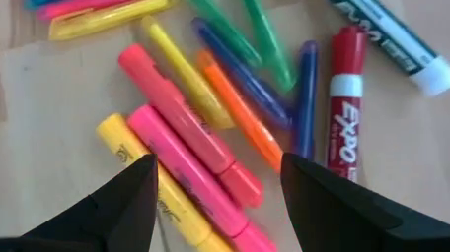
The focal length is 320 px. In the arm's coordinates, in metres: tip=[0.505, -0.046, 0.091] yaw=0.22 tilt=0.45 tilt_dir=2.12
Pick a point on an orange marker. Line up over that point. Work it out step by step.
Orange marker: pixel (255, 131)
Where the gripper would land: (234, 156)
Gap right in the picture ≈ 0.012 m
Gap up in the picture ≈ 0.014 m
Picture right, in the arm's axes = (cos(yaw), sin(yaw)) = (cos(0.22), sin(0.22)) = (0.976, 0.218)
Picture up, in the arm's axes = (-sin(yaw), cos(yaw)) = (-0.218, 0.976)
Move = gap right · picture right + gap up · picture up = 0.012 · (0.976, 0.218) + 0.014 · (-0.218, 0.976) = (0.009, 0.016) m
Target = tip + move = (0.505, -0.046) + (0.009, 0.016) = (0.514, -0.030) m
Distance to move = √(0.009² + 0.016²) = 0.018 m
Lined up to begin with (within 0.02 m)? 0.018 < 0.02, so yes
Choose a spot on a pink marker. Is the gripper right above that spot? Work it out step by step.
Pink marker: pixel (255, 246)
Where the gripper would land: (234, 156)
Gap right in the picture ≈ 0.012 m
Gap up in the picture ≈ -0.053 m
Picture right, in the arm's axes = (cos(yaw), sin(yaw)) = (cos(0.22), sin(0.22)) = (0.976, 0.218)
Picture up, in the arm's axes = (-sin(yaw), cos(yaw)) = (-0.218, 0.976)
Move = gap right · picture right + gap up · picture up = 0.012 · (0.976, 0.218) + (-0.053) · (-0.218, 0.976) = (0.023, -0.049) m
Target = tip + move = (0.505, -0.046) + (0.023, -0.049) = (0.528, -0.095) m
Distance to move = √(0.023² + (-0.049)²) = 0.054 m
Lined up (within 0.02 m)? 0.054 ≥ 0.02, so no
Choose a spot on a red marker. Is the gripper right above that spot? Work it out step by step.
Red marker: pixel (349, 40)
Where the gripper would land: (234, 156)
Gap right in the picture ≈ 0.066 m
Gap up in the picture ≈ 0.065 m
Picture right, in the arm's axes = (cos(yaw), sin(yaw)) = (cos(0.22), sin(0.22)) = (0.976, 0.218)
Picture up, in the arm's axes = (-sin(yaw), cos(yaw)) = (-0.218, 0.976)
Move = gap right · picture right + gap up · picture up = 0.066 · (0.976, 0.218) + 0.065 · (-0.218, 0.976) = (0.050, 0.078) m
Target = tip + move = (0.505, -0.046) + (0.050, 0.078) = (0.555, 0.032) m
Distance to move = √(0.050² + 0.078²) = 0.093 m
Lined up (within 0.02 m)? 0.093 ≥ 0.02, so no
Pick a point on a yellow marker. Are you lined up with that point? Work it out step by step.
Yellow marker: pixel (204, 99)
Where the gripper would land: (234, 156)
Gap right in the picture ≈ -0.017 m
Gap up in the picture ≈ 0.033 m
Picture right, in the arm's axes = (cos(yaw), sin(yaw)) = (cos(0.22), sin(0.22)) = (0.976, 0.218)
Picture up, in the arm's axes = (-sin(yaw), cos(yaw)) = (-0.218, 0.976)
Move = gap right · picture right + gap up · picture up = -0.017 · (0.976, 0.218) + 0.033 · (-0.218, 0.976) = (-0.024, 0.029) m
Target = tip + move = (0.505, -0.046) + (-0.024, 0.029) = (0.481, -0.017) m
Distance to move = √((-0.024)² + 0.029²) = 0.038 m
Lined up (within 0.02 m)? 0.038 ≥ 0.02, so no
